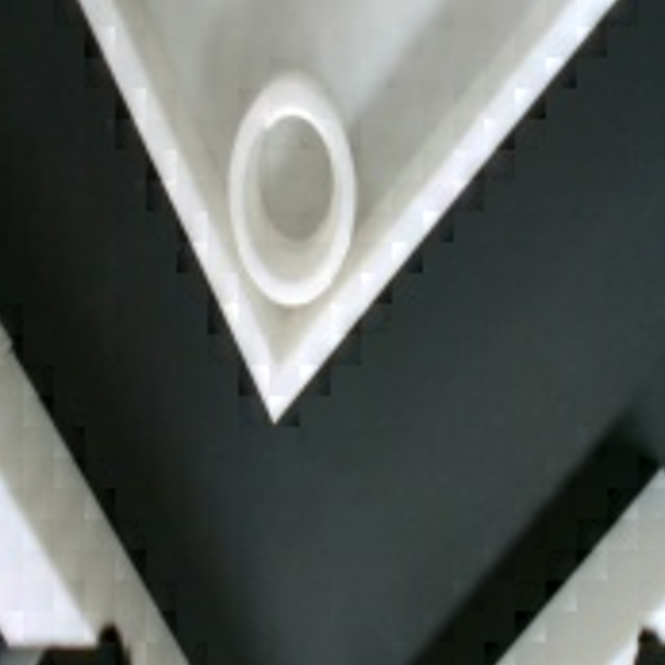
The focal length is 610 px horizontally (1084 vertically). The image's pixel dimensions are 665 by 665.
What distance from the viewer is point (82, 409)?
7.54 inches

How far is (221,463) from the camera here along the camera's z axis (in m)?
0.20

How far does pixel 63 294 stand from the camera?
0.610 feet

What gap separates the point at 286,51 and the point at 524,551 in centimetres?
12.1

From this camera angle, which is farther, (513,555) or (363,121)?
(513,555)

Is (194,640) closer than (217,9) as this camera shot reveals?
No

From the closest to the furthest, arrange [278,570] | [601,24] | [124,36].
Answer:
[124,36] < [601,24] < [278,570]

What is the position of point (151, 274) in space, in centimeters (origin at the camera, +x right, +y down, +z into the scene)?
(-5.5, -1.0, 18.6)

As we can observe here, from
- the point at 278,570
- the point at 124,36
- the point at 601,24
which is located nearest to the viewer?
the point at 124,36

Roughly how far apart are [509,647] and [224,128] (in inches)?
5.40

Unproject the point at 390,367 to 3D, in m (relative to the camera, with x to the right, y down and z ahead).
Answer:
(0.018, 0.006, 0.194)

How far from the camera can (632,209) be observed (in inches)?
7.44

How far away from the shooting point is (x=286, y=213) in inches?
7.31

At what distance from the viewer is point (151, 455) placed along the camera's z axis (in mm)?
195

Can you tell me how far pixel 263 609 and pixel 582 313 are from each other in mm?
118

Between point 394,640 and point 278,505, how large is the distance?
0.05 metres

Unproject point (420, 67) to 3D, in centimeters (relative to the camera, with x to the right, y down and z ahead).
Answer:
(2.6, -4.4, 18.0)

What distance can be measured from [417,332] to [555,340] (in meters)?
0.04

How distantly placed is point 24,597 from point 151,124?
0.08m

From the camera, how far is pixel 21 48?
176 mm

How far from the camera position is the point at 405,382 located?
0.639 feet

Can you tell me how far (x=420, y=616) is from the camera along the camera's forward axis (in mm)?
208

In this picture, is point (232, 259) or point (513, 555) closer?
point (232, 259)
